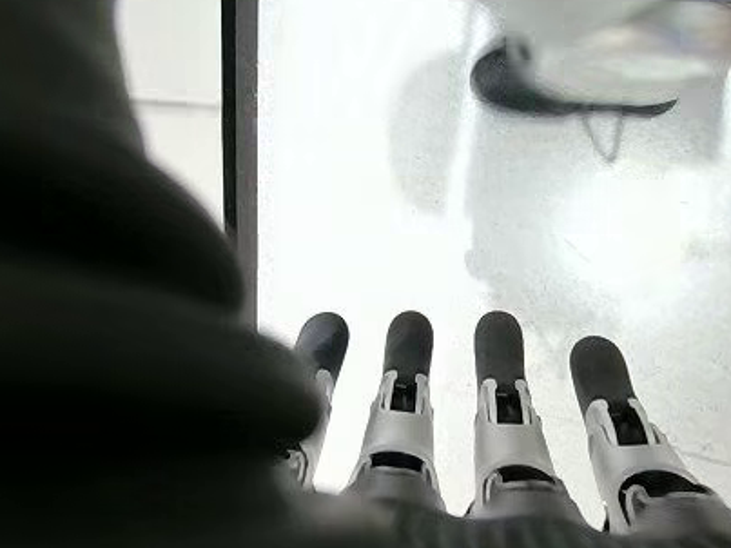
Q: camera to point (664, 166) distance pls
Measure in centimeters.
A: I'd say 46.5 centimeters.
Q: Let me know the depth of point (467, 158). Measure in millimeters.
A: About 541 millimeters.
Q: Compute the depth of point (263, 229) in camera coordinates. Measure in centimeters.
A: 61.4 centimeters from the camera.
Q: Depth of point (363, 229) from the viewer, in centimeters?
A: I'd estimate 59.2 centimeters.
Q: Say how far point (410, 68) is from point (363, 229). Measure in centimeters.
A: Estimated: 16.6 centimeters.
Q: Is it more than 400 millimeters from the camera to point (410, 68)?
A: yep
